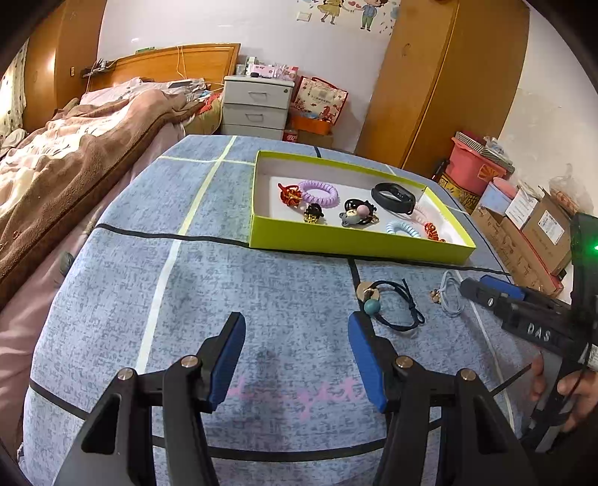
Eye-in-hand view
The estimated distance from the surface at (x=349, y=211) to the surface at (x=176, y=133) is 80 cm.
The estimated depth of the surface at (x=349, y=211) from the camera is 24 cm.
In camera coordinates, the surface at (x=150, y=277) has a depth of 15 cm.
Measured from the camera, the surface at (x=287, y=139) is 137 cm away.
